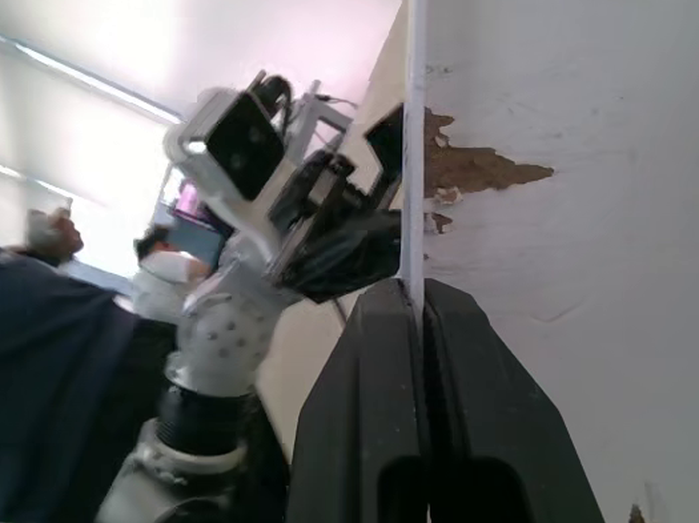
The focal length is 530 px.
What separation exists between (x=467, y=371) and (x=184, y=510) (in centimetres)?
30.2

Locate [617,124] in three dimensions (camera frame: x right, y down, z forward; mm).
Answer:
(70, -36, 135)

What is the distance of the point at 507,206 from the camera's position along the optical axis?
124 millimetres

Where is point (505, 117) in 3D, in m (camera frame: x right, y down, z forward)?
(0.039, -0.036, 0.131)

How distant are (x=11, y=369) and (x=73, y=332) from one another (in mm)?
114

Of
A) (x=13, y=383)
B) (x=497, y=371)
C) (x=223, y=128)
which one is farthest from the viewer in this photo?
(x=13, y=383)

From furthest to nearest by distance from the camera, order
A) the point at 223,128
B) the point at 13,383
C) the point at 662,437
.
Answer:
the point at 13,383 > the point at 223,128 > the point at 662,437

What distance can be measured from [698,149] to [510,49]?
0.06 metres

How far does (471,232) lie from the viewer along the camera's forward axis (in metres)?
0.12

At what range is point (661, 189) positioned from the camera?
13.1 cm

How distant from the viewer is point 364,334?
0.243 feet

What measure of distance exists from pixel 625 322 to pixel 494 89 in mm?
65

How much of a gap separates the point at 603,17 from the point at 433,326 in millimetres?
117

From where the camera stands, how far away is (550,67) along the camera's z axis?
0.14 m

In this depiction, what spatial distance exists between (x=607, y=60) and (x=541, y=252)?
61 mm

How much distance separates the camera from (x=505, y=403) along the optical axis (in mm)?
65

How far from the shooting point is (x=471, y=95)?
5.17 inches

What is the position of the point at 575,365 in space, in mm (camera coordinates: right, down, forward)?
(50, 23, 116)

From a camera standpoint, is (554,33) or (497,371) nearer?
(497,371)

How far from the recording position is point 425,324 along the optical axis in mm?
81

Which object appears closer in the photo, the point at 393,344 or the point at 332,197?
the point at 393,344

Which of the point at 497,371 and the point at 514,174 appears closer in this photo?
the point at 497,371

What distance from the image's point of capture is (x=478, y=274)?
0.12m
